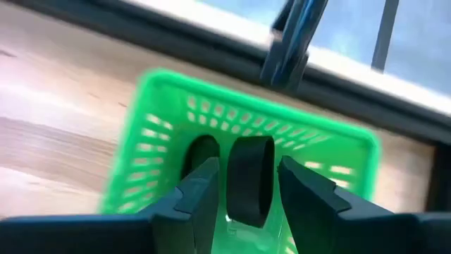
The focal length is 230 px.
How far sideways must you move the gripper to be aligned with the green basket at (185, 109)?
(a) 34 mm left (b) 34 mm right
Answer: a
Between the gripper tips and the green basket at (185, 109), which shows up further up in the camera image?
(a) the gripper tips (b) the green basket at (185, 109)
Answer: b
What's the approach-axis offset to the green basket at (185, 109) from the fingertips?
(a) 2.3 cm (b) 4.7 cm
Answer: a
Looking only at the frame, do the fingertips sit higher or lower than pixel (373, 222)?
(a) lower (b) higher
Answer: b
